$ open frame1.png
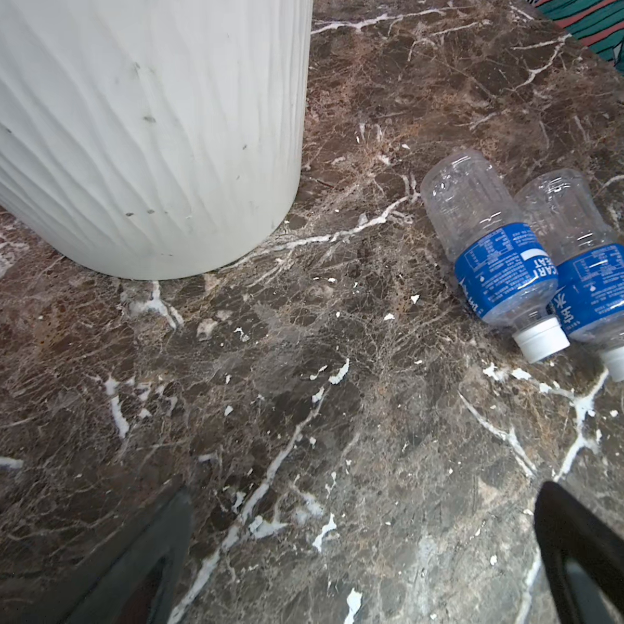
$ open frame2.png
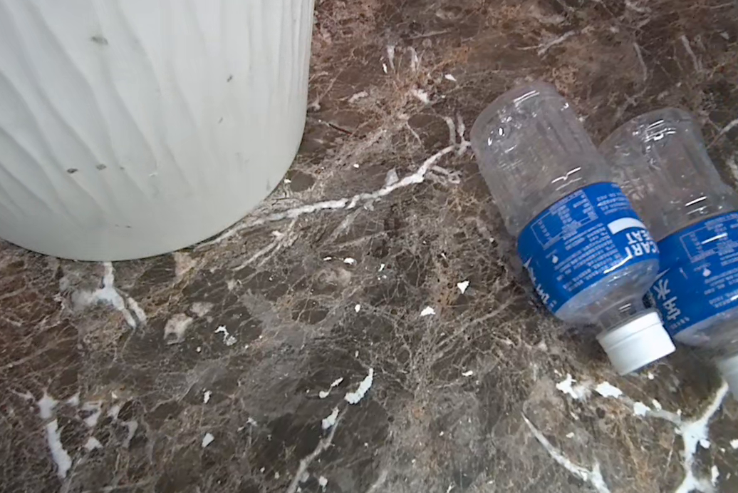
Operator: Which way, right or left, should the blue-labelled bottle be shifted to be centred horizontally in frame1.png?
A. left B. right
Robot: A.
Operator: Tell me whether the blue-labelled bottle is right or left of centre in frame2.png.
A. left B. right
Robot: B.
